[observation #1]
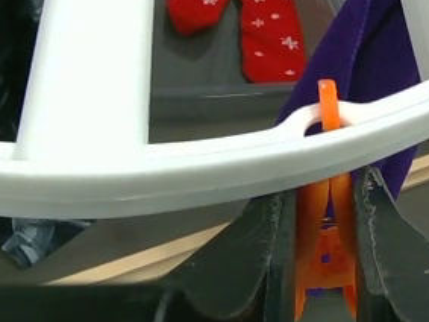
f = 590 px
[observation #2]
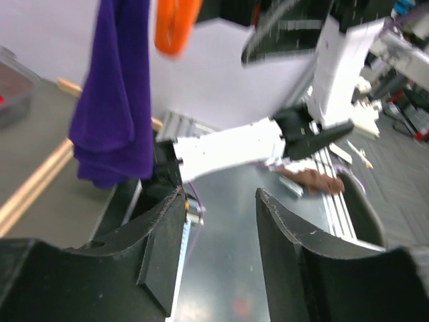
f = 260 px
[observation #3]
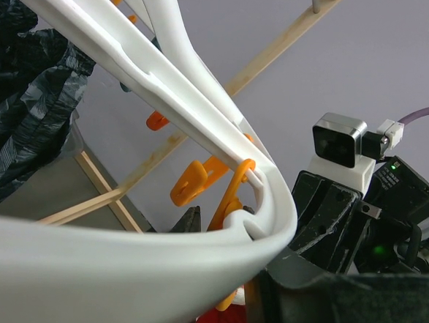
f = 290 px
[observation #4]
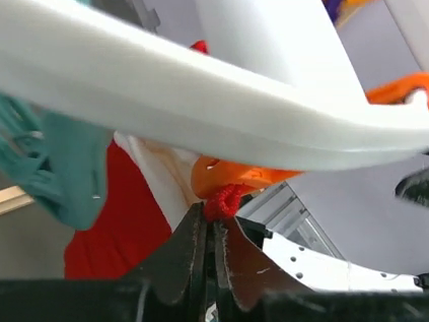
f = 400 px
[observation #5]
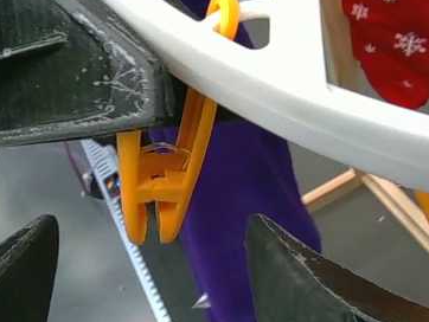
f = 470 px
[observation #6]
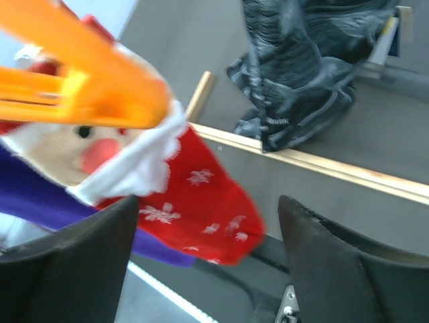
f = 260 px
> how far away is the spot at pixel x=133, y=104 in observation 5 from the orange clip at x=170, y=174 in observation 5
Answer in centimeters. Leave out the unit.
3.5
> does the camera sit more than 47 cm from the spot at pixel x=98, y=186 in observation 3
Yes.
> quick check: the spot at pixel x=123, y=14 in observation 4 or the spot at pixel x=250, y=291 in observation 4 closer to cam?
spot at pixel x=250, y=291 in observation 4
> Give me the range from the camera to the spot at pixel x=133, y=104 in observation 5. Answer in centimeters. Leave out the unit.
10.7
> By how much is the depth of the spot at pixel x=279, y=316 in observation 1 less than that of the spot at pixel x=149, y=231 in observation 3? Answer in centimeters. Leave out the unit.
59.9
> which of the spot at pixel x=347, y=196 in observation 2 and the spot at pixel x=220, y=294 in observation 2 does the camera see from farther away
spot at pixel x=347, y=196 in observation 2
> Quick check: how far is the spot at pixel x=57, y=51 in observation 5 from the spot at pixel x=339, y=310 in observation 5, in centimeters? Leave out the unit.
9.2
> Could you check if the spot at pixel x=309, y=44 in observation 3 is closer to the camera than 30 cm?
No.
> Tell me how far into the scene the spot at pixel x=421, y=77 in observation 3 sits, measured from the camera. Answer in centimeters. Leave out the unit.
52.8
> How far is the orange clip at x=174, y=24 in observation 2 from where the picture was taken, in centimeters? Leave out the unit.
14.9
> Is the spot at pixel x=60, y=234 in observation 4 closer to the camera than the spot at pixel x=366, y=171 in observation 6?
No.
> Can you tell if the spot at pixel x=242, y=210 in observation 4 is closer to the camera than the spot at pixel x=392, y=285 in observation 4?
No.
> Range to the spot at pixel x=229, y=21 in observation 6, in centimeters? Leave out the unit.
61.8
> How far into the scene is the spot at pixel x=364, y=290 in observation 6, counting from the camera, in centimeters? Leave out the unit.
6.6
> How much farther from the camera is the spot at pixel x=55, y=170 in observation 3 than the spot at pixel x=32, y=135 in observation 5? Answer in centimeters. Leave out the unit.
45.1
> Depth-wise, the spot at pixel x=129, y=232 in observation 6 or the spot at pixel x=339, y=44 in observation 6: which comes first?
spot at pixel x=129, y=232 in observation 6
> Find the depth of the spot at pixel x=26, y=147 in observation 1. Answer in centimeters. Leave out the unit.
10.3
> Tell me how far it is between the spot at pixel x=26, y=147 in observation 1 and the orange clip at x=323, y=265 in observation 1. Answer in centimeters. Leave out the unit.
6.2
